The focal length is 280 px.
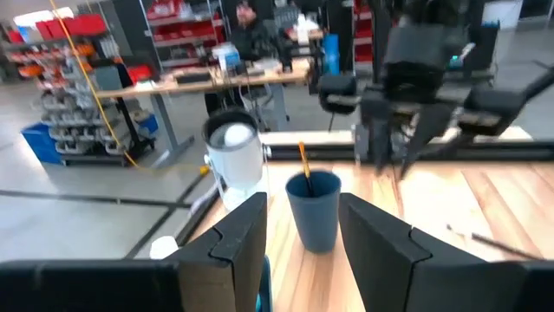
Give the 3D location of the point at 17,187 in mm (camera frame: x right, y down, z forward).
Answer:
(-2516, 308, 2711)

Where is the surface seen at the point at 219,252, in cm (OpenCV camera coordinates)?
(-1.3, 2.2, 6.3)

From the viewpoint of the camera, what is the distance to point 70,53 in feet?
7.635

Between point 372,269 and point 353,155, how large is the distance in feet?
2.102

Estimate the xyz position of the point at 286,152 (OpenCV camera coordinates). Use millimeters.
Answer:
(26, -8, 762)

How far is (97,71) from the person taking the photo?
7.503 ft

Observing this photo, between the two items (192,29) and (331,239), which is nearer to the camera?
(331,239)

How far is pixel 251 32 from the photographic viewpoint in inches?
88.38

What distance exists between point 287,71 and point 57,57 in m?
2.023

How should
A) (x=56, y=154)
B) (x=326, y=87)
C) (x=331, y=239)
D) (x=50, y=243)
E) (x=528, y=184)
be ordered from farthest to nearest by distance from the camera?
(x=56, y=154), (x=50, y=243), (x=528, y=184), (x=331, y=239), (x=326, y=87)

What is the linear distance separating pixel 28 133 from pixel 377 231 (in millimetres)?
4059

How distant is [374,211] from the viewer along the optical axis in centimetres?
8.5

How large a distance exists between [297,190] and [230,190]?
0.706 ft

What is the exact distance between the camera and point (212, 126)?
21.12 inches

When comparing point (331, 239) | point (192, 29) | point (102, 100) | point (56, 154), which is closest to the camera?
point (331, 239)

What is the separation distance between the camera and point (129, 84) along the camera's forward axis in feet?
7.815

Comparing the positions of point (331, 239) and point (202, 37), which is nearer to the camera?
point (331, 239)

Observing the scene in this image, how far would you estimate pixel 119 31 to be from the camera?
4793 millimetres

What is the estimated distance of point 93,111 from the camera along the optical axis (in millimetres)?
2571

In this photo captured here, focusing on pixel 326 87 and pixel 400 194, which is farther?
pixel 400 194

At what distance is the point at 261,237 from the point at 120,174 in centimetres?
298.1

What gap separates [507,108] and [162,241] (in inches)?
14.12

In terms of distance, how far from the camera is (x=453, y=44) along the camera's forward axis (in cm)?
23.1
